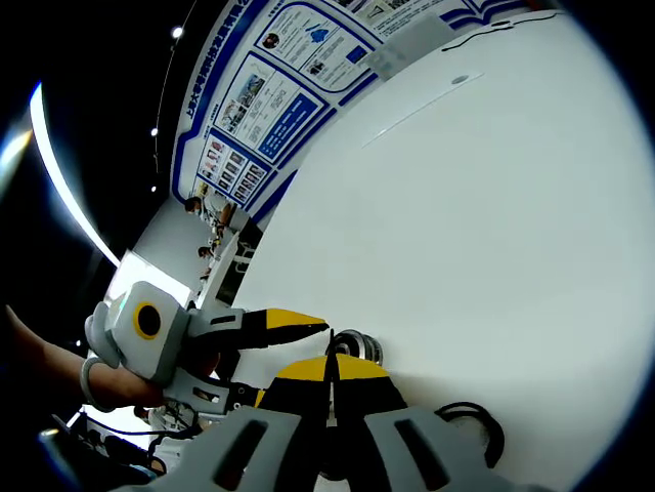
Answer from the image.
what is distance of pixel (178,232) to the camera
3507 mm
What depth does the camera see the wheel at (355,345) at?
134 mm
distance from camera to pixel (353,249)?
235 mm
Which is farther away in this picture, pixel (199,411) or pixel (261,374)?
pixel (261,374)
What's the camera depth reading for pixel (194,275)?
3579 mm
